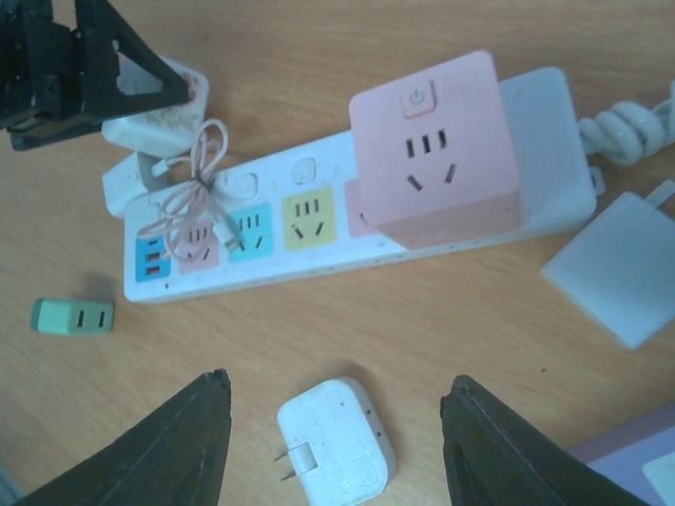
Which side of the frame, right or left, would you cut away to lose the white charger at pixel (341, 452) while keeping the white plug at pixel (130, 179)? right
If you slide a sheet of paper down over the printed photo from its top edge, which of the white charger or the white plug gets hidden first? the white plug
With the photo rotated by one half turn, is the white plug to the right or left of the white charger? right
Cropping in from just one edge, from which edge, top or bottom, would the white charger survive longer than the white power strip? top
